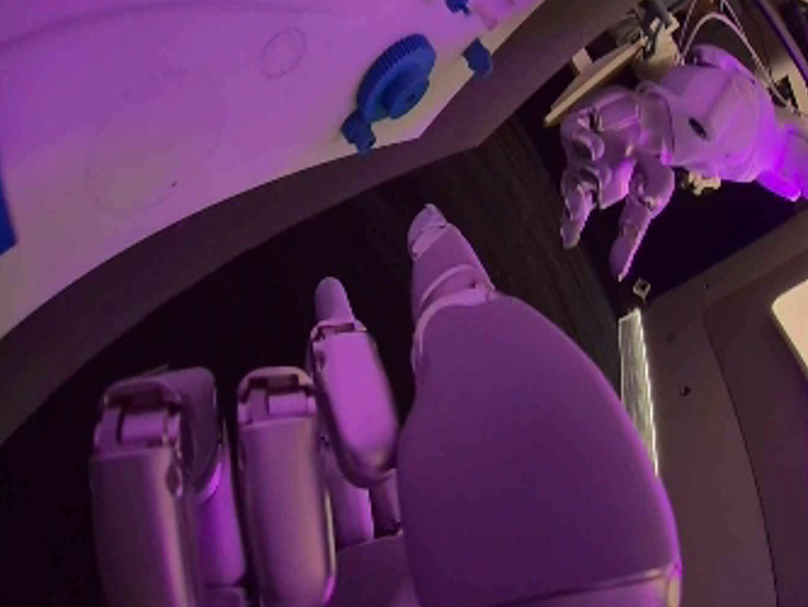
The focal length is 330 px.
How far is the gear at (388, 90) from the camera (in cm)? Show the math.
Real size ≈ 5.6 cm
Edge pixels: (363, 116), (430, 49)
Size in the image = √((430 − 363)² + (116 − 49)²) = 95 px
Distance from the camera = focal length × real size ÷ size in the image = 330 × 5.6 ÷ 95 = 19.5 cm
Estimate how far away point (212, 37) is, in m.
0.080
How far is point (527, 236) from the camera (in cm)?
153.7
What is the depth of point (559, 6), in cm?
26.2
